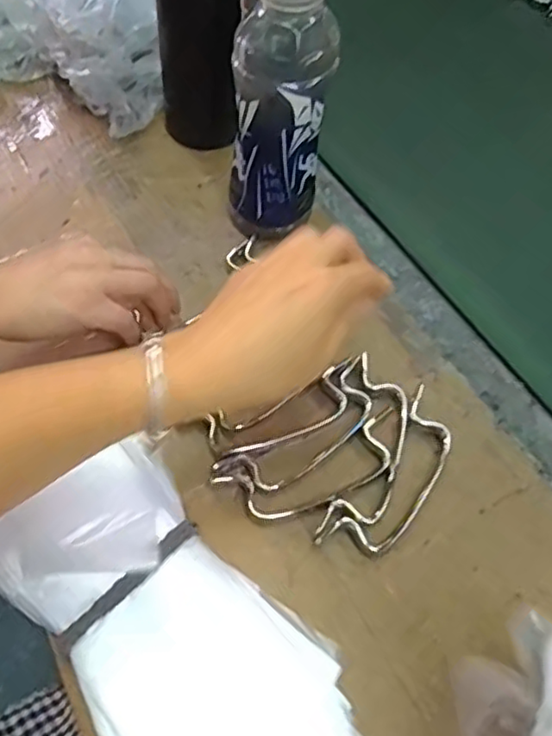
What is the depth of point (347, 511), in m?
0.411
